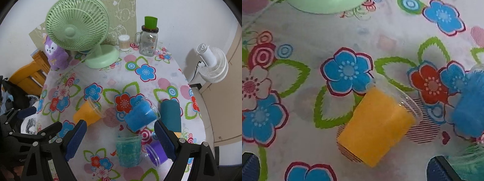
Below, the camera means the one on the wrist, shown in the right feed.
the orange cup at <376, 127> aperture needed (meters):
0.061
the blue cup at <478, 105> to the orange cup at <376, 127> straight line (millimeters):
137
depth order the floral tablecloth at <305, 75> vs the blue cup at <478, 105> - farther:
floral tablecloth
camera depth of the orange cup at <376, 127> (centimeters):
21.9
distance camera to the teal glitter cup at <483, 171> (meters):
0.191
